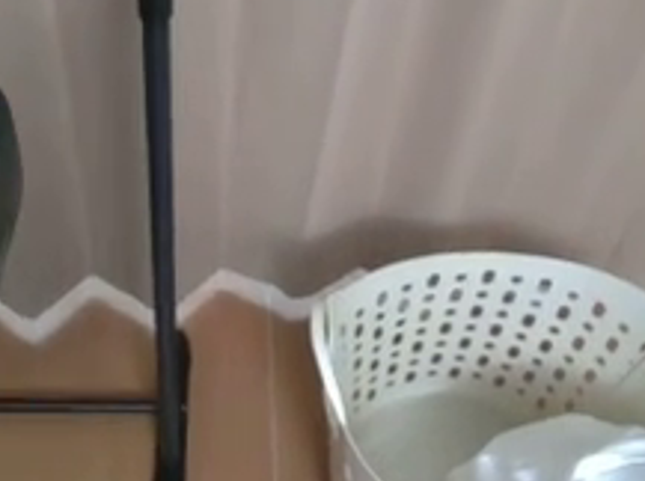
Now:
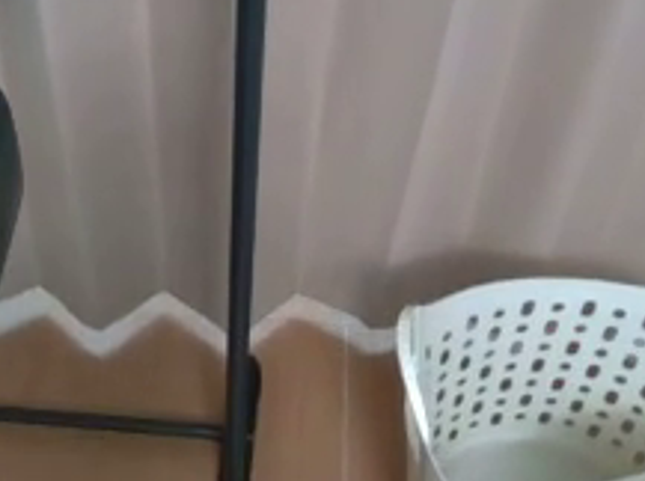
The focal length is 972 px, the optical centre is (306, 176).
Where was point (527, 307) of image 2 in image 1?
[433, 279]
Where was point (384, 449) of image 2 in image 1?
[309, 412]
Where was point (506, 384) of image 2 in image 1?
[418, 347]
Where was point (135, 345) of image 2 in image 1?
[68, 329]
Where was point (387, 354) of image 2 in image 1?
[306, 326]
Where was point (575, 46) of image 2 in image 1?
[466, 37]
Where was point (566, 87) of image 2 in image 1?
[460, 74]
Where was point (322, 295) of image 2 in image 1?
[244, 268]
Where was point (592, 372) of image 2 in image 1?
[495, 331]
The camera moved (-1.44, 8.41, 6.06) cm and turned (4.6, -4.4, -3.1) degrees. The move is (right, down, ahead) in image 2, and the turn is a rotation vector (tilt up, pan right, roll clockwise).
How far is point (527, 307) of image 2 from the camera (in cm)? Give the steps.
In image 1: (433, 279)
Lens distortion: small
With the camera's turn undone = (433, 279) rotated by (-4.6, 4.4, 3.1) degrees = (504, 370)
Shift in y = 370 - 307 = 63 px
Pixels from centre = 370 - 176 = 194 px
Depth = (focal length * move down - pixels from centre * move ahead) / shift = (972 * 8.41 - 194 * 6.06) / 63 = (8174.52 - 1175.64) / 63 = 6998.88 / 63 = 111.1 cm
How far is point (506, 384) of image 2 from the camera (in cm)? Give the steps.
In image 1: (418, 347)
Lens distortion: small
With the camera's turn undone = (418, 347) rotated by (-4.6, 4.4, 3.1) degrees = (485, 439)
Shift in y = 439 - 384 = 55 px
Pixels from centre = 439 - 176 = 263 px
Depth = (focal length * move down - pixels from centre * move ahead) / shift = (972 * 8.41 - 263 * 6.06) / 55 = (8174.52 - 1593.78) / 55 = 6580.74 / 55 = 119.6 cm
